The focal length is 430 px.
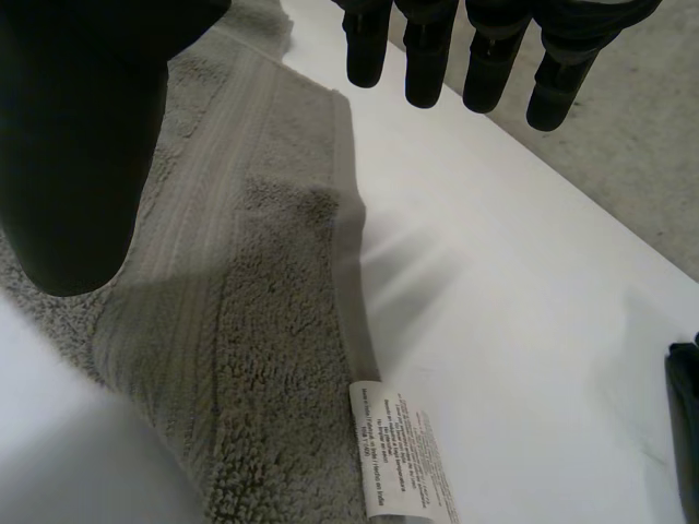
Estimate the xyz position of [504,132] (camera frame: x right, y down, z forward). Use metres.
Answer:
(0.215, -0.171, 0.581)

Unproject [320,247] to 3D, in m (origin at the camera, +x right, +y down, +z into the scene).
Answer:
(-0.013, -0.006, 0.230)

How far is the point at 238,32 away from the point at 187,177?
21.1 centimetres

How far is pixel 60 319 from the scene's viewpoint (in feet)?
0.474

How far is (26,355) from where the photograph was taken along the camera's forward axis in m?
0.135

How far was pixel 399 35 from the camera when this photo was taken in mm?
638

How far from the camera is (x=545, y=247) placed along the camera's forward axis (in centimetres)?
37.5

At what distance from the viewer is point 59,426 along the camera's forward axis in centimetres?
12.7

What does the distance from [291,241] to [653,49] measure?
1.695 feet

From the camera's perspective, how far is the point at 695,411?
0.277m

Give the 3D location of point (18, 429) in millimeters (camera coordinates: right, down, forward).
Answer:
(-94, 49, 123)

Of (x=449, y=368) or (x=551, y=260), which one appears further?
(x=551, y=260)

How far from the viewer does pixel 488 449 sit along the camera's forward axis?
0.643 ft

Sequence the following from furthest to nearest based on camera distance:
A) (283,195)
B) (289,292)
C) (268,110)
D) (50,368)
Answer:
(268,110) > (283,195) > (289,292) > (50,368)

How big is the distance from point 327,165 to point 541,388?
0.189 meters

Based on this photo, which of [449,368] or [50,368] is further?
[449,368]

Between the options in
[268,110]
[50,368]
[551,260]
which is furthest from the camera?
[551,260]

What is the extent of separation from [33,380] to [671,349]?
415 millimetres

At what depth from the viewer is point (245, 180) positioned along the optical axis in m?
0.232

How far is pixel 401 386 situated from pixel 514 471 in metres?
0.064

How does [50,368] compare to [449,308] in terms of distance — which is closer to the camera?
[50,368]

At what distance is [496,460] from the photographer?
0.635 feet

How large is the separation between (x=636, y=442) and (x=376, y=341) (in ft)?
0.562
